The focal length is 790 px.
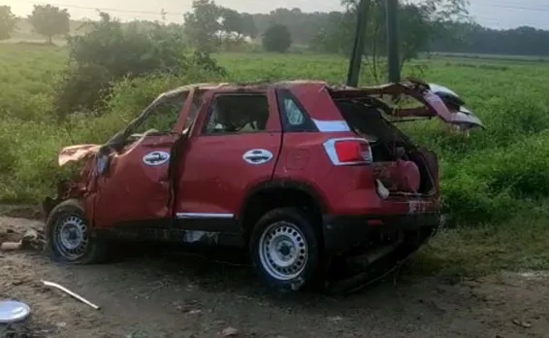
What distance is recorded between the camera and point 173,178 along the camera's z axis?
7.23m

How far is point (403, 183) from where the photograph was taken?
23.0 ft

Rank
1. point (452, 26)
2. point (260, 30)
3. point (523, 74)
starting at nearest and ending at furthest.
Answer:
point (452, 26)
point (523, 74)
point (260, 30)

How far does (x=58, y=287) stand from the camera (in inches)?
277

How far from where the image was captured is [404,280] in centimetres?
736

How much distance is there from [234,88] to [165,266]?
196cm

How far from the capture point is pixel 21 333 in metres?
5.72

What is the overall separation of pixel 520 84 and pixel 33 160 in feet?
108

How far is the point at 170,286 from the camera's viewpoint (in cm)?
716

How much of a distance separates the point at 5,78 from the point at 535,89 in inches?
1004

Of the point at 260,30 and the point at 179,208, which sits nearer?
the point at 179,208

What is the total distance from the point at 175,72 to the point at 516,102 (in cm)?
970

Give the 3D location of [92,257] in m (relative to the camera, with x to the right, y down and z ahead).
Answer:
(-1.84, 0.90, 7.98)

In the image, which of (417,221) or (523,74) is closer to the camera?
(417,221)

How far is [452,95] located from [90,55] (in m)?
18.4

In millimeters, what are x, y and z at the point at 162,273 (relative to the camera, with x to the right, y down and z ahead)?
(-1080, 1006, 7592)

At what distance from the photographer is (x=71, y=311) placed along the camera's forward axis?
21.1ft

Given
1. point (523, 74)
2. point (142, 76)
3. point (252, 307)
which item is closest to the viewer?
point (252, 307)

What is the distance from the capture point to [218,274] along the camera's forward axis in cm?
760

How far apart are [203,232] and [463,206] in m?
4.11

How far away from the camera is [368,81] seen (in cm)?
2422

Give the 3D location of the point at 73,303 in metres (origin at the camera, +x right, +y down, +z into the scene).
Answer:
(-1.70, 1.13, 6.63)

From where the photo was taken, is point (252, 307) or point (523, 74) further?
point (523, 74)
